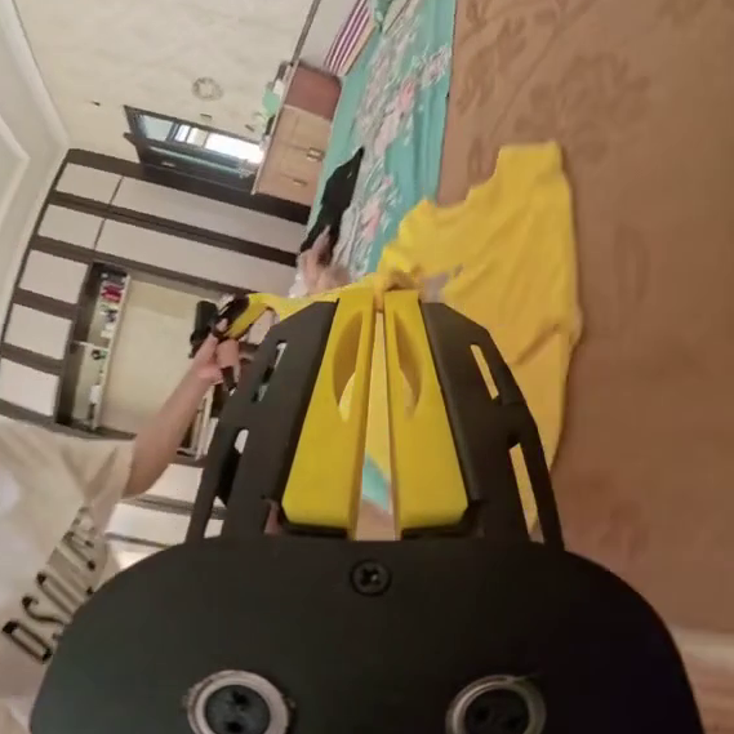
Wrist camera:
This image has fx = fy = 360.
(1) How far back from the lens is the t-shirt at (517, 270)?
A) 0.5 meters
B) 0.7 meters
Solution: A
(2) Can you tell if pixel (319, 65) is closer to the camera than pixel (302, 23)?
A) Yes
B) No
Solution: B
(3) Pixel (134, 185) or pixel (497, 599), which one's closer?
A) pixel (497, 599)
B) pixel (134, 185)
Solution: A
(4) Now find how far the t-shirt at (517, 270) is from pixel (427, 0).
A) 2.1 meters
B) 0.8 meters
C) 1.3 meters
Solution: C
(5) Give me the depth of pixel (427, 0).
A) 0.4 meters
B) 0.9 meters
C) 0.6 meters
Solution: B
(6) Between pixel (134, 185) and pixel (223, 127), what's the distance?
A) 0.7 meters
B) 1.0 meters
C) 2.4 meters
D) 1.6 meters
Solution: D
